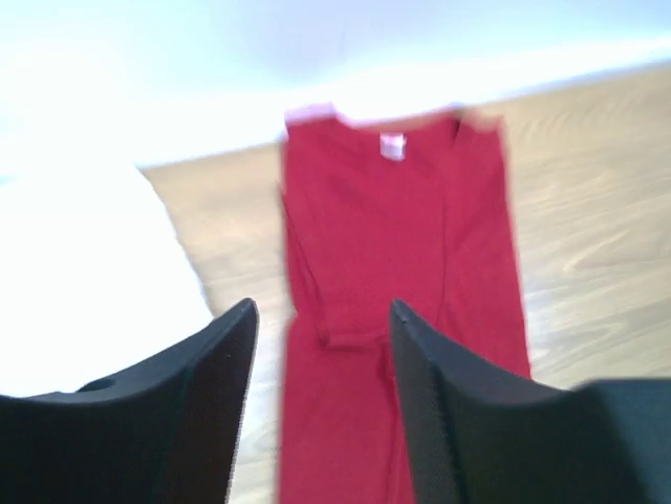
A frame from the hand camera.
Give the horizontal offset in the image from the fingertips to the red shirt at (413, 230). Answer in a sentence. -> In the left-right direction, the red shirt at (413, 230) is displaced from the claw by 0.090 m right.
Tell me the along-axis distance from the gripper's tips to the red shirt at (413, 230). Answer in a sentence. -> The gripper's remaining advance to be level with the red shirt at (413, 230) is 0.235 m.
